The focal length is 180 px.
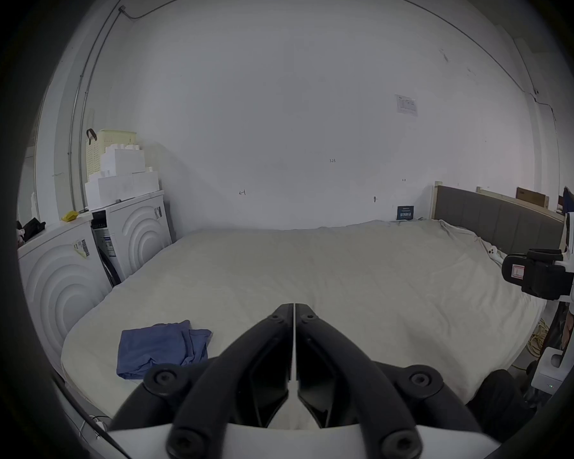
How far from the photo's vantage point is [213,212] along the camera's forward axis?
1288 mm

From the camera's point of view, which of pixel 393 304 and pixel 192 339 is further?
pixel 393 304

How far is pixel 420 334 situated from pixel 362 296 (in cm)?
22.7

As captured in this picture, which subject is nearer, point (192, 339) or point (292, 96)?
point (192, 339)

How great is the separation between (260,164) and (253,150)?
0.360 feet

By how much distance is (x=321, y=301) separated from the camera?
0.527m

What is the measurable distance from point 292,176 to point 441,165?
1.366 metres

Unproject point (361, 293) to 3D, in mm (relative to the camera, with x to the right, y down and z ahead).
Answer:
(245, 212, 543)

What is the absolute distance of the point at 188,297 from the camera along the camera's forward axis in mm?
548

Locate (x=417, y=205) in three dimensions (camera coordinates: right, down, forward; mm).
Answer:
(1121, -203, 1280)

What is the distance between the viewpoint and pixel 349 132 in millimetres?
1120

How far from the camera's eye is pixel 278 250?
90.7 centimetres

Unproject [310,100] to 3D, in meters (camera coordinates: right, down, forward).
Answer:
(0.157, -0.899, 1.049)

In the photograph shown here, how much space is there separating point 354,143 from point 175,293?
1360mm

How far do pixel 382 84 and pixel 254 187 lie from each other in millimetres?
1306

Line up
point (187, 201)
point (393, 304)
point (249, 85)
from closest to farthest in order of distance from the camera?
point (393, 304) < point (249, 85) < point (187, 201)

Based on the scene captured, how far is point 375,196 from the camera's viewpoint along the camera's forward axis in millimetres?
1263

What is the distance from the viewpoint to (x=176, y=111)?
103.3 centimetres

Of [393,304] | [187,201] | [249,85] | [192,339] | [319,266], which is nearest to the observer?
[192,339]

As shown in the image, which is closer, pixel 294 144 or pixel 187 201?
pixel 294 144

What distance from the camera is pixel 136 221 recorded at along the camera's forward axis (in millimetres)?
834

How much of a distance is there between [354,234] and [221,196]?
95.0 centimetres

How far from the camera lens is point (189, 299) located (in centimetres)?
53.9
